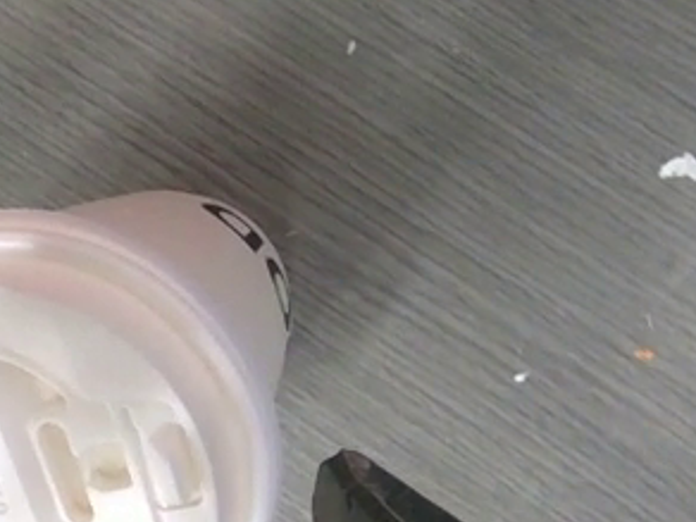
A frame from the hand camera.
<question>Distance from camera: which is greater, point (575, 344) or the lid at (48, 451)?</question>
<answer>point (575, 344)</answer>
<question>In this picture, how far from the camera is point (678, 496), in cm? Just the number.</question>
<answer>28.4</answer>
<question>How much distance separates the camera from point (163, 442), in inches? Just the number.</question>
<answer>6.5</answer>
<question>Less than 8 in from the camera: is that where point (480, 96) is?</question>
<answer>no</answer>
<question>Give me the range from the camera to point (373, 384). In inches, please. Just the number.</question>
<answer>11.3</answer>
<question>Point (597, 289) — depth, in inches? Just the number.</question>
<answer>10.8</answer>
